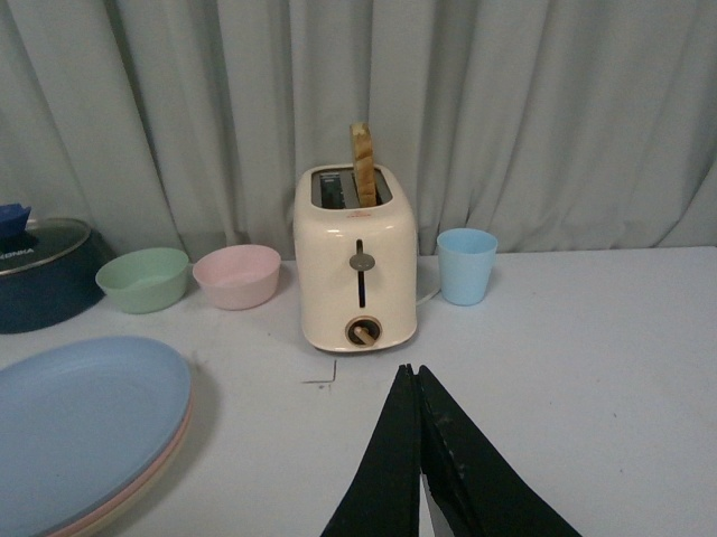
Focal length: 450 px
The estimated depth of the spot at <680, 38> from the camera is 0.54 m.
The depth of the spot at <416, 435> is 0.08 m.
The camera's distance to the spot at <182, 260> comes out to 0.65 m.
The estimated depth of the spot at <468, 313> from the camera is 0.58 m.
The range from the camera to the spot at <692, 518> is 0.34 m.
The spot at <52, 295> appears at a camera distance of 0.56 m.
